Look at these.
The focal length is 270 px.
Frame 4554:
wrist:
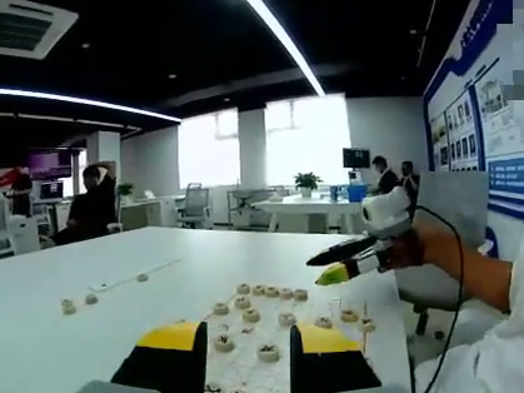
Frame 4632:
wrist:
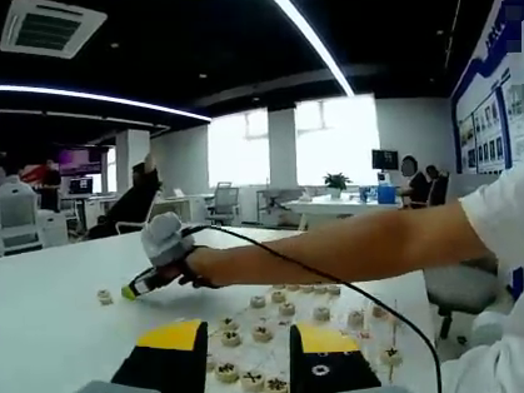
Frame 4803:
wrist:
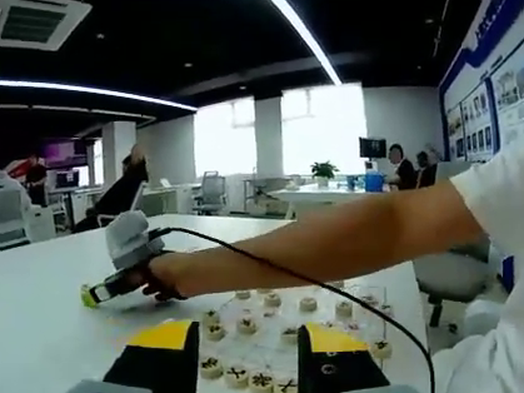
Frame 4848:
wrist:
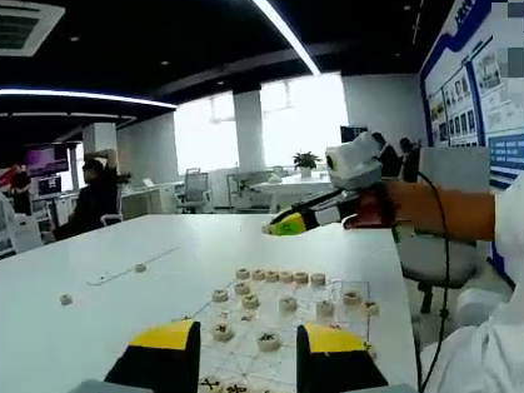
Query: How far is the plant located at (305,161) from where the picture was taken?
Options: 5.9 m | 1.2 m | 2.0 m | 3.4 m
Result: 3.4 m
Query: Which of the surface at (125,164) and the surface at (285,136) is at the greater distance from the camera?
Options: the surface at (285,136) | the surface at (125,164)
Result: the surface at (125,164)
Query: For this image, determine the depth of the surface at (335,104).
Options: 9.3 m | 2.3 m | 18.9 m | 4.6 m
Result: 4.6 m
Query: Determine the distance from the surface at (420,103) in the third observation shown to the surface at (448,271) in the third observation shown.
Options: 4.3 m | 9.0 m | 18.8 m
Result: 4.3 m
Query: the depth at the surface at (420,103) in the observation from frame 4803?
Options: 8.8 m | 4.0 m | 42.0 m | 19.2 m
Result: 4.0 m
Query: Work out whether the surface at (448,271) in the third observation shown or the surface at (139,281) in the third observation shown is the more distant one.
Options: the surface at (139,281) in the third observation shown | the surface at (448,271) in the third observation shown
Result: the surface at (448,271) in the third observation shown
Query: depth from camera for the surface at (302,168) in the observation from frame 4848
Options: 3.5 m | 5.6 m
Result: 3.5 m
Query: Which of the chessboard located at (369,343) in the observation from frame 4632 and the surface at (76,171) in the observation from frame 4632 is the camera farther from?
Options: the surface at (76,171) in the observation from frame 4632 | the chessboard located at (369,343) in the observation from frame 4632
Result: the surface at (76,171) in the observation from frame 4632
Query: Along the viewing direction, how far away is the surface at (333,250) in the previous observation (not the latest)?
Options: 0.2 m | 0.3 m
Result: 0.3 m
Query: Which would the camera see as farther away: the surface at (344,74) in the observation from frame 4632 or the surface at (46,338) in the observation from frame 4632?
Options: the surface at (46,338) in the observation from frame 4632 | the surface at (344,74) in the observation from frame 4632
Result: the surface at (344,74) in the observation from frame 4632
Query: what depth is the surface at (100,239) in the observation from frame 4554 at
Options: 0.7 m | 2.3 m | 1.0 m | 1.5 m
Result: 1.0 m
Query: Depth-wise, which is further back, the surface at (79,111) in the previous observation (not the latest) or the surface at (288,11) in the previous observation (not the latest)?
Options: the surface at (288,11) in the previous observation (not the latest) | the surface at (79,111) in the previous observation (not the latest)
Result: the surface at (79,111) in the previous observation (not the latest)
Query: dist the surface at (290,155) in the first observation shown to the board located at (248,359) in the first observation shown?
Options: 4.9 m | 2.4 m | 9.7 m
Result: 4.9 m
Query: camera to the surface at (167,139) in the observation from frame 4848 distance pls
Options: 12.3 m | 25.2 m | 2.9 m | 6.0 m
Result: 6.0 m
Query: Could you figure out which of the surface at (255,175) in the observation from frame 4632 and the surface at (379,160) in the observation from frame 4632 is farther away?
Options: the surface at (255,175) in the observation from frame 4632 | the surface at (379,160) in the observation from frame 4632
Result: the surface at (255,175) in the observation from frame 4632
